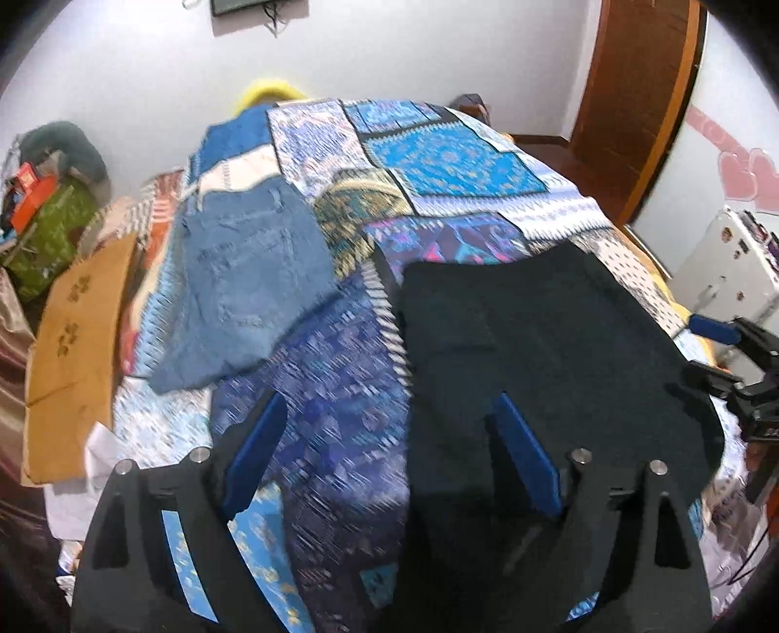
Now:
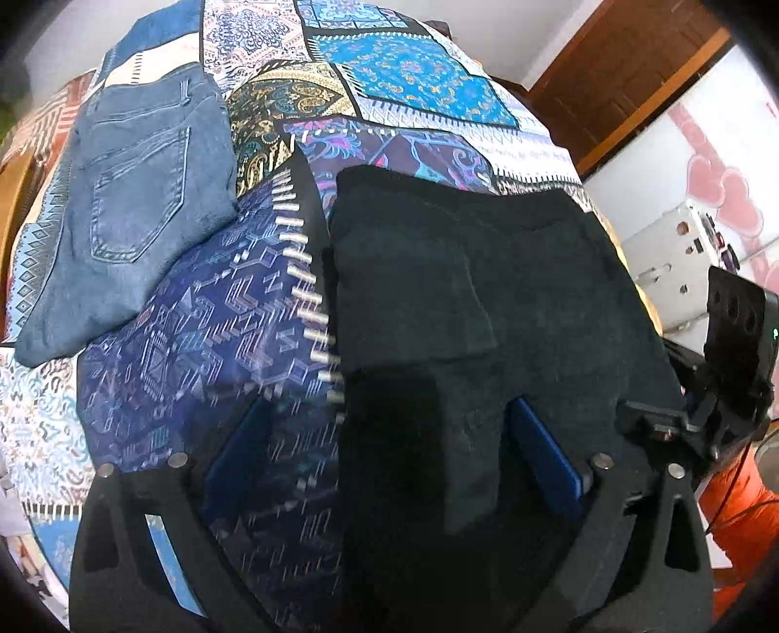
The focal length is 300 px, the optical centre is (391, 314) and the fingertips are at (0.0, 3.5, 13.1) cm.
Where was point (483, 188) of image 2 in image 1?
[516, 252]
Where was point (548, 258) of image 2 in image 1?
[554, 300]
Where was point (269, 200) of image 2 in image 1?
[361, 282]
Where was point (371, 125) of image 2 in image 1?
[426, 219]
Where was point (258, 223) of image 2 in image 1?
[357, 297]
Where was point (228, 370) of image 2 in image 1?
[344, 380]
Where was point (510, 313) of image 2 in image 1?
[520, 347]
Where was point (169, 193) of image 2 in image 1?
[284, 279]
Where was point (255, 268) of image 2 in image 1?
[359, 323]
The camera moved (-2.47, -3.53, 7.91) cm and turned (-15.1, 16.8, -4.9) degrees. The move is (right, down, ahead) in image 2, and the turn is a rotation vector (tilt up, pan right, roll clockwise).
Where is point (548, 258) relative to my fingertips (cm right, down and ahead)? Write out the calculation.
In image 1: (554, 300)
Lens distortion: significant, but it mostly cancels in the depth
Corrected for the turn = (554, 300) rotated by (15.1, -16.8, 4.9) degrees = (461, 233)
Shift in x = 461 - 548 = -87 px
Pixels from centre = 461 - 391 = 70 px
Depth = (focal length * move right - pixels from centre * move ahead) / shift = (300 * (-2.47) - 70 * 7.91) / (-87) = (-741 - 553.7) / (-87) = -1294.7 / (-87) = 14.9 cm
Right of the camera ≈ 8.8 cm
Down from the camera ≈ -3.1 cm
Offset = (right, down, depth) - fingertips = (8.8, -3.1, 14.9) - (0.0, 3.5, 13.1) = (8.8, -6.6, 1.8) cm
Between the fingers? no
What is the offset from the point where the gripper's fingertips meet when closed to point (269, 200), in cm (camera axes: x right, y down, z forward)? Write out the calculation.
In image 1: (361, 282)
Lens distortion: too large to triangulate
Estimated depth ≈ 14.9 cm
Right of the camera ≈ -6.8 cm
Down from the camera ≈ -6.4 cm
Offset = (right, down, depth) - fingertips = (-6.8, -6.4, 14.9) - (0.0, 3.5, 13.1) = (-6.8, -9.9, 1.8) cm
Between the fingers? no
